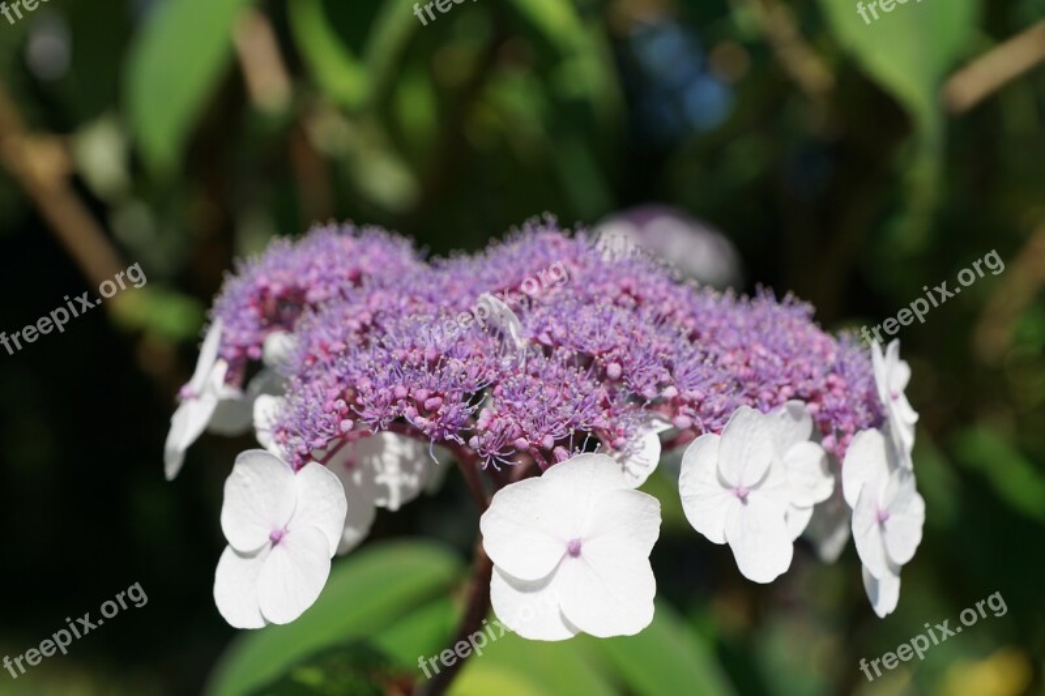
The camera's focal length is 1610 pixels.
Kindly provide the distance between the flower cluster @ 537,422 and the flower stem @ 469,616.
0.058 meters.
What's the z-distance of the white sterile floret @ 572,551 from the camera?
0.276 meters.
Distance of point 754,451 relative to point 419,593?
0.153 meters.
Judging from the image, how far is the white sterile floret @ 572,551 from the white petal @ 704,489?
0.028 meters.
